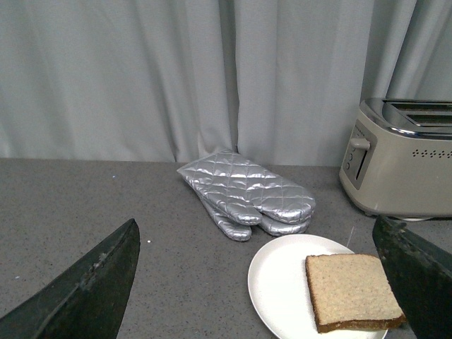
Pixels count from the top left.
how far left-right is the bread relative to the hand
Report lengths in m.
0.157 m right
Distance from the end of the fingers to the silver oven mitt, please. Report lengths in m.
approximately 0.440 m
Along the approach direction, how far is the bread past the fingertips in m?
approximately 0.159 m
